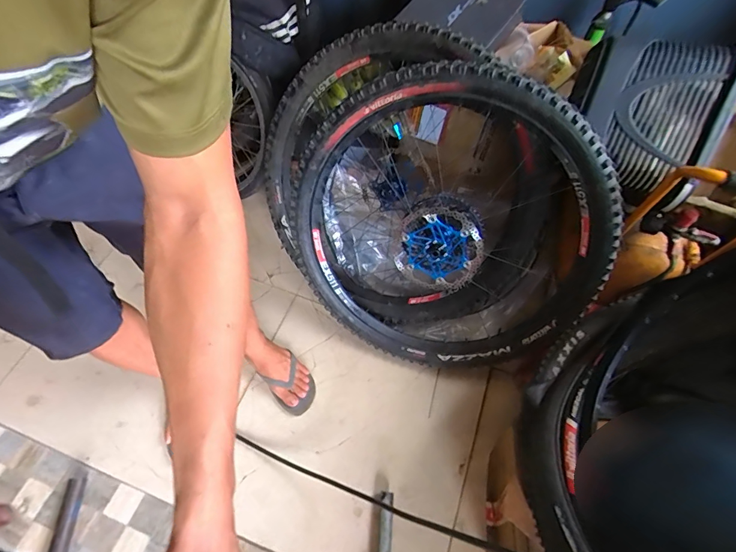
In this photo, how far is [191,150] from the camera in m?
0.27

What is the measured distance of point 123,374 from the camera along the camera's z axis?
43.04 inches

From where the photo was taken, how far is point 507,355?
99.0cm

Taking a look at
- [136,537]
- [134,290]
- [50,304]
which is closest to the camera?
[50,304]

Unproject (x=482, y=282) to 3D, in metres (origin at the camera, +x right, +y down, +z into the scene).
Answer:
(0.269, 0.016, 0.955)

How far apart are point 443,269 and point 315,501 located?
0.62 meters

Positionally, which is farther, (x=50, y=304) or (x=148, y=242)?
(x=50, y=304)

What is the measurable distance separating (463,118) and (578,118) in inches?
12.80

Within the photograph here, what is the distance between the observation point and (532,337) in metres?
0.97

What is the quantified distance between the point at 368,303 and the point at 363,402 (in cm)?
26.4

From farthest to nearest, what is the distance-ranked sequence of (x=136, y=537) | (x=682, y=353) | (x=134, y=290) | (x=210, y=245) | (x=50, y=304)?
(x=134, y=290), (x=136, y=537), (x=682, y=353), (x=50, y=304), (x=210, y=245)

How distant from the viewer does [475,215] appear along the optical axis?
91.2 centimetres

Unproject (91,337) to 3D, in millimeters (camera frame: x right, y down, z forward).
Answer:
(-465, 103, 685)

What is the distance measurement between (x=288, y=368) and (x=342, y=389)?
15.3cm

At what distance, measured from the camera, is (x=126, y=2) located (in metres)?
0.20

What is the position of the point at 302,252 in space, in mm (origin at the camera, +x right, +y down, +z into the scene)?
(-165, -59, 1019)

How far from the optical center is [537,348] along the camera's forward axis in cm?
92.6

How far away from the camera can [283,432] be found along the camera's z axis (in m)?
1.02

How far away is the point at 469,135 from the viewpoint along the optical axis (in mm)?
1027

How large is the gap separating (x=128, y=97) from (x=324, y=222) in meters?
0.91

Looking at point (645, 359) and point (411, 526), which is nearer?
point (645, 359)

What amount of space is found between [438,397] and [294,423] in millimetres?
379

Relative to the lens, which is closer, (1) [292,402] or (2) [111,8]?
(2) [111,8]
